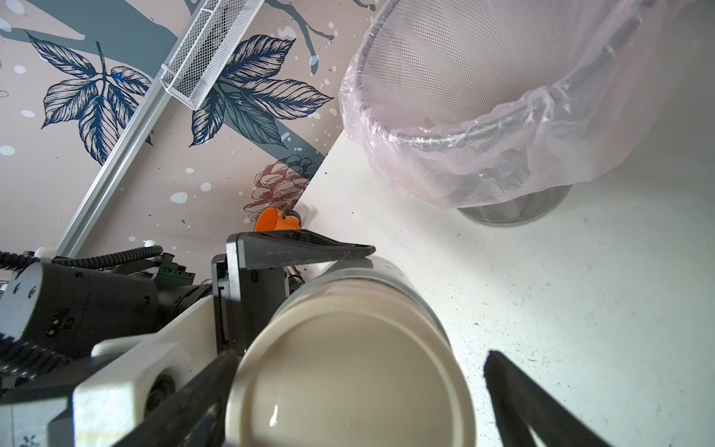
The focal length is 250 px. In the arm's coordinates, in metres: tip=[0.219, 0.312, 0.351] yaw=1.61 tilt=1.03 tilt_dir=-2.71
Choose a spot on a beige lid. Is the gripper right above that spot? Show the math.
Beige lid: pixel (347, 387)
Spot straight below the gripper: (360, 364)
Error right in the image ≈ 0.002 m
Error up in the image ≈ -0.006 m
Image right, in the arm's axes = (cos(yaw), sin(yaw)) = (cos(1.61), sin(1.61)) = (-0.039, 0.999)
Image up, in the arm's axes = (-sin(yaw), cos(yaw)) = (-0.999, -0.039)
Move = error right × image right + error up × image up = 0.002 × (-0.039, 0.999) + (-0.006) × (-0.999, -0.039) = (0.006, 0.002) m
Target = tip + move = (0.219, 0.312) + (0.006, 0.002) = (0.225, 0.314) m
Distance to move = √(0.006² + 0.002²) = 0.006 m
Lined up (within 0.02 m)? 0.006 < 0.02, so yes
